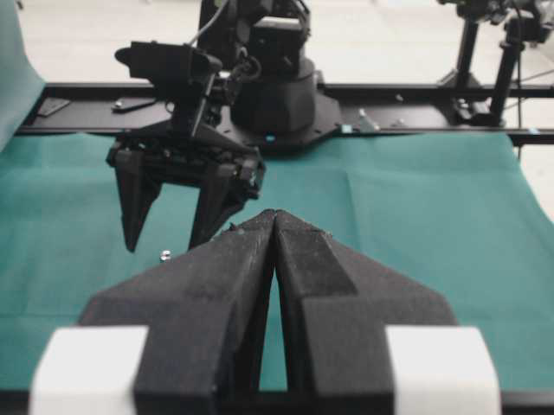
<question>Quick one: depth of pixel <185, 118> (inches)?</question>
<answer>15.6 in</answer>
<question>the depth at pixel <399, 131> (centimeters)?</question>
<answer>69.4 cm</answer>
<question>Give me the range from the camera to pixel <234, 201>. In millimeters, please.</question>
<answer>412 mm</answer>
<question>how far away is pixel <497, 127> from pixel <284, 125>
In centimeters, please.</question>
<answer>29.2 cm</answer>
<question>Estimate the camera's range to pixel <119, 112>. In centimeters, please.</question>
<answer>72.8 cm</answer>
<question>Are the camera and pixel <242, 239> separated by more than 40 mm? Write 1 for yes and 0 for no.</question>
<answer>1</answer>
